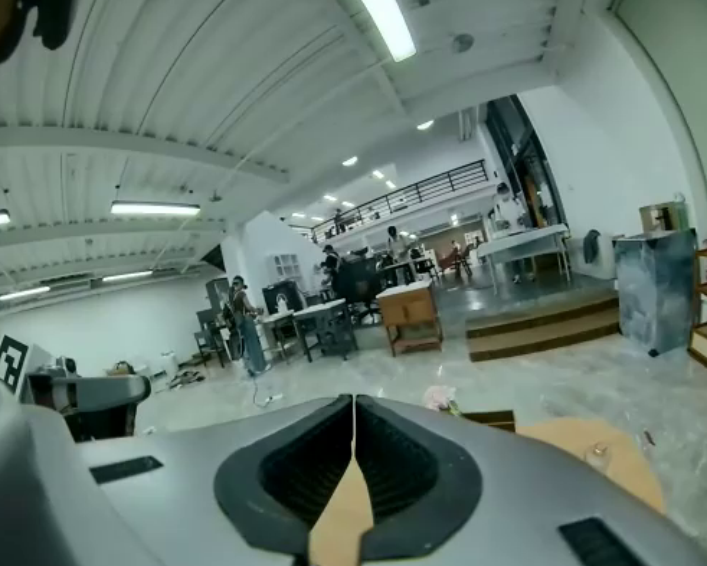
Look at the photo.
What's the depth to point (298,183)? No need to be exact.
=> Estimated at 314 centimeters.
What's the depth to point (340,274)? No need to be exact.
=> Estimated at 387 centimeters.
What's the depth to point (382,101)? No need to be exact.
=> Estimated at 206 centimeters.
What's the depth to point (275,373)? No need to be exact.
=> Estimated at 299 centimeters.
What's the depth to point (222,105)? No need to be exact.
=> Estimated at 149 centimeters.
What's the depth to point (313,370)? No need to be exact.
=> Estimated at 277 centimeters.
